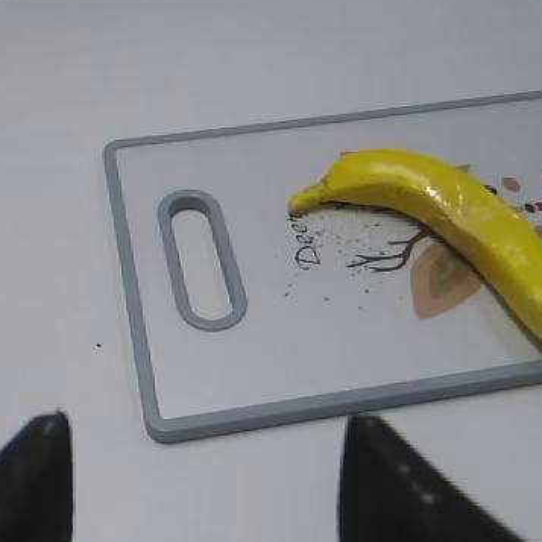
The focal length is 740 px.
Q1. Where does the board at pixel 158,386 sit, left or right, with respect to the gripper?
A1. left

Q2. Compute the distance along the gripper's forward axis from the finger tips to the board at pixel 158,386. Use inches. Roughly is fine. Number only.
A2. 9

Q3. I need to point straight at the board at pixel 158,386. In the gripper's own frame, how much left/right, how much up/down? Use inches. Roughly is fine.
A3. left: 1, down: 5

